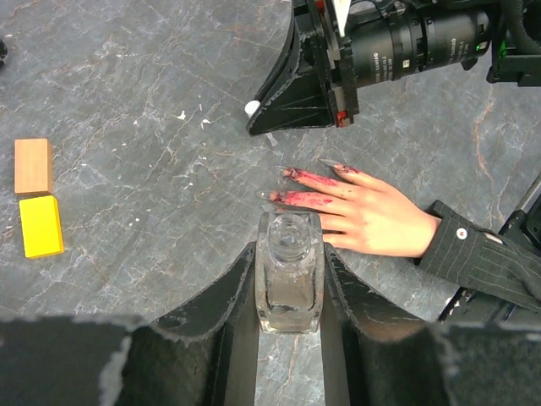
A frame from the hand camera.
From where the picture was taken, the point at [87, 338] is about 3.4 centimetres away.
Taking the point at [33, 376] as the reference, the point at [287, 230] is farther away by 9.6 centimetres.
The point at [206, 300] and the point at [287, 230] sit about 4.6 centimetres from each other.
